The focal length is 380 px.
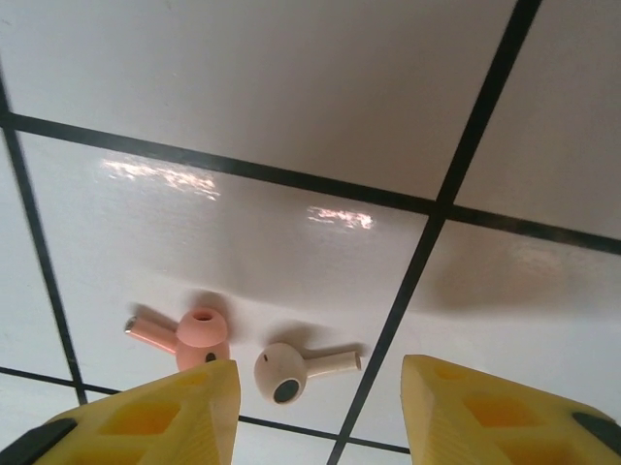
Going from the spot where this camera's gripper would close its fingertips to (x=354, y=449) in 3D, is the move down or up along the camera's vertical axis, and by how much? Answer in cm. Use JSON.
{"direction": "down", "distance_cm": 4.7}

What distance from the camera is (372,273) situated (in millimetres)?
98

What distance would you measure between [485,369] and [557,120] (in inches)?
2.93

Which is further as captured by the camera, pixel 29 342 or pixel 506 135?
pixel 29 342

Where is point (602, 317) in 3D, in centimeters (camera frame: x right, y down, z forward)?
(7.6, 2.1, 9.9)

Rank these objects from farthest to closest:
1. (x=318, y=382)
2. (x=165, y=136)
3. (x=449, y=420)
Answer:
(x=318, y=382) > (x=165, y=136) > (x=449, y=420)

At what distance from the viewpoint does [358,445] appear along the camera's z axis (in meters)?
0.143

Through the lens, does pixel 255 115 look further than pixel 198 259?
No

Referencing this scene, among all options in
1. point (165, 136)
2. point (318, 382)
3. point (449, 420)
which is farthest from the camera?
point (318, 382)

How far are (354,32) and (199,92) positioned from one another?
3.3 centimetres

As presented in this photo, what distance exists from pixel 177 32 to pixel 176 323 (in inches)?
3.16

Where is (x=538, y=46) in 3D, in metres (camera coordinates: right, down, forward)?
(0.040, -0.034, 0.067)

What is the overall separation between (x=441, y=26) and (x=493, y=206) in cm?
3.9

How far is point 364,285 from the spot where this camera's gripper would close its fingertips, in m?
0.026

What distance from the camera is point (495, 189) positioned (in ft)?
0.270

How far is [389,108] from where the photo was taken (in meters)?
0.075

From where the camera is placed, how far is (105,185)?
9.2 centimetres

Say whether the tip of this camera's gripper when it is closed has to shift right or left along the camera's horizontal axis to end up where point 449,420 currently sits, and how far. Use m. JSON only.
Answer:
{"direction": "right", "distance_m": 0.021}

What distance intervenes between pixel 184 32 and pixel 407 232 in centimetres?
6.3

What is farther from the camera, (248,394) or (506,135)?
(248,394)

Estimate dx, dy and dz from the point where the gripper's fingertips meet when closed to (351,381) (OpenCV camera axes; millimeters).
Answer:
(11, 12, 30)

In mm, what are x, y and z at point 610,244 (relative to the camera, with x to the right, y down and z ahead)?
(69, 2, 87)

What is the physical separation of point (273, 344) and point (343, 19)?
8.8 centimetres

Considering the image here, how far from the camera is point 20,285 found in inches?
4.51

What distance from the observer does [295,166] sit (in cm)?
8.4

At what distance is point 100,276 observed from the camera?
109 mm

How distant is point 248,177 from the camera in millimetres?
87
